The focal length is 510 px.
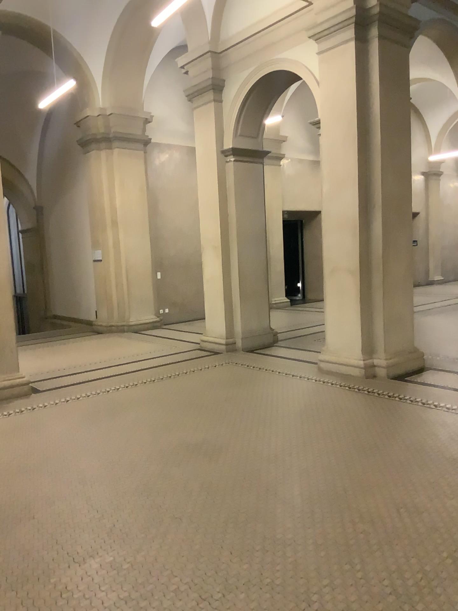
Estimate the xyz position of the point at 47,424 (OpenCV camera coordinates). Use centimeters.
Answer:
(-170, 119, 479)

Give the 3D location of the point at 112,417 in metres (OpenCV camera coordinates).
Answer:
(-1.12, 1.15, 4.89)

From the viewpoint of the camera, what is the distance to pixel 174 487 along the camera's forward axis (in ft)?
11.2

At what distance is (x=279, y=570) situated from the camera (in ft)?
8.18

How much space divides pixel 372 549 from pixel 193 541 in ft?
3.11

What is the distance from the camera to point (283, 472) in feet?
11.6

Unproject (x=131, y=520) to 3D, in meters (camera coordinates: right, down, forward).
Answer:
(-0.58, 1.33, 3.03)

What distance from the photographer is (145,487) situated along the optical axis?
3449 mm

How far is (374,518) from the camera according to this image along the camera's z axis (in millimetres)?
2896

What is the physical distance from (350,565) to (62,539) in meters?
1.59

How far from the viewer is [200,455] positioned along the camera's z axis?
3.92m

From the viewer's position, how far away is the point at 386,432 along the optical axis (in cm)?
420

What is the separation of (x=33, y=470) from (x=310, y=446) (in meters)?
2.12

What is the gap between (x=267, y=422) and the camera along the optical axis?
15.0ft

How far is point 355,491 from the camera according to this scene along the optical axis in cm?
321
